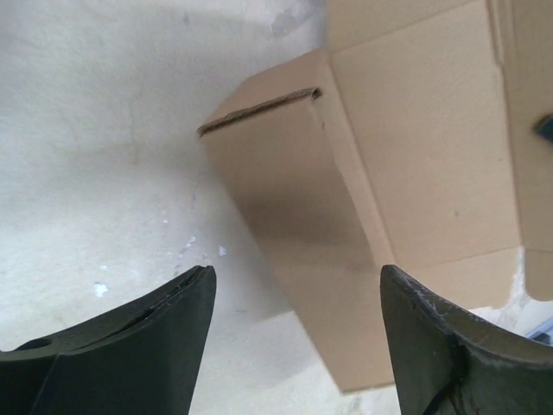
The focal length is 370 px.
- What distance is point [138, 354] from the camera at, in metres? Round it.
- 0.09 metres
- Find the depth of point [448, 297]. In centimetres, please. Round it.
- 26 centimetres
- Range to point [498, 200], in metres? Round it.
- 0.23 metres
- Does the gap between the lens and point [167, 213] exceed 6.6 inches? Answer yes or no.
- yes
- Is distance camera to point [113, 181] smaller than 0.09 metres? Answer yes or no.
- no
